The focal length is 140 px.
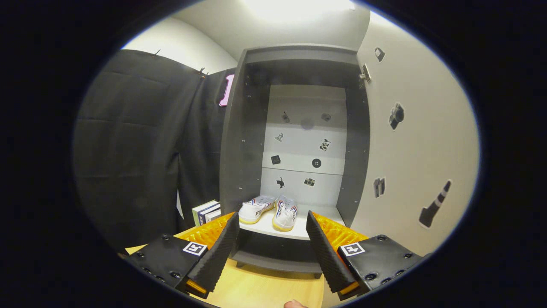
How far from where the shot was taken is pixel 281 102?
0.591m

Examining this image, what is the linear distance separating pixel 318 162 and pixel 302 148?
0.094 m

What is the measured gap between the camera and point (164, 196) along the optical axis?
0.708m

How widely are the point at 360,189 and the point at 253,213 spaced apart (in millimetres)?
299

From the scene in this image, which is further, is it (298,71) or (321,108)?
(321,108)

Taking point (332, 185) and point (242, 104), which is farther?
point (332, 185)

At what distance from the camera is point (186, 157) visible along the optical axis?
844 millimetres

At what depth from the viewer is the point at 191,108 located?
0.854 metres

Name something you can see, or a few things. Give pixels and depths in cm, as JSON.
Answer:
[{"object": "cabinet", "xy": [239, 128], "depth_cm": 37.4}, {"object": "shoes", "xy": [268, 211], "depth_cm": 46.2}]

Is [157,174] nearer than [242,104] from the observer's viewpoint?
No

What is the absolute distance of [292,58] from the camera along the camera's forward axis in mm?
307

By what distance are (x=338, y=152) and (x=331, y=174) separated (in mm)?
108

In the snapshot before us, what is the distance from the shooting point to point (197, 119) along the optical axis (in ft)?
2.747

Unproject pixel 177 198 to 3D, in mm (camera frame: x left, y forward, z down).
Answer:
(759, 824, 336)

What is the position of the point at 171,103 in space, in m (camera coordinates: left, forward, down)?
(0.765, 0.712, -0.461)

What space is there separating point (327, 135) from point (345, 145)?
0.088m

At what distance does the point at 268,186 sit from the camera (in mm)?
598

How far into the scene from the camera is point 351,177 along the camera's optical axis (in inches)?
16.13
